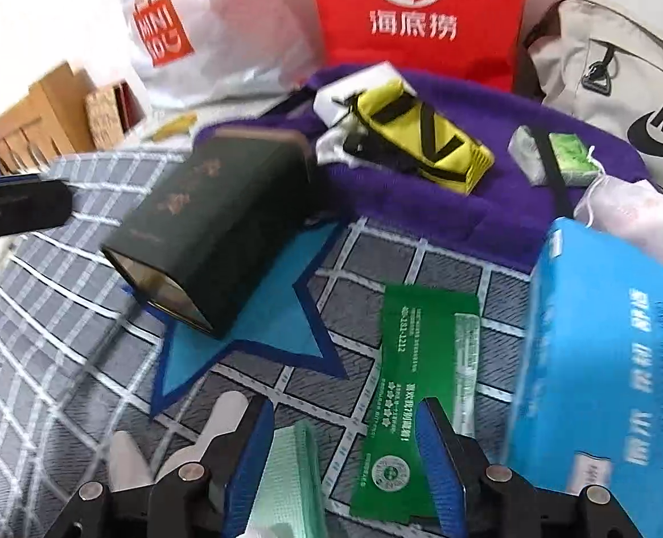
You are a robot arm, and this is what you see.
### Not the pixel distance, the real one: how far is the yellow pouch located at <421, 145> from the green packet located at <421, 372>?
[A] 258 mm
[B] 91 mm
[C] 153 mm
[C]

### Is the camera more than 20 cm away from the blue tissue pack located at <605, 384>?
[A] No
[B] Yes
[A]

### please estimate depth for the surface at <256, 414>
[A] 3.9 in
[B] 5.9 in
[A]

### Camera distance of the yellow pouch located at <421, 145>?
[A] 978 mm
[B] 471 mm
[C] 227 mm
[C]

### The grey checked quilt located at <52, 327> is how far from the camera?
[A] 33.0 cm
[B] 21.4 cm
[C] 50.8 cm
[B]

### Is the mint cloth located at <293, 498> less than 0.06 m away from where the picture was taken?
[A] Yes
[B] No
[B]

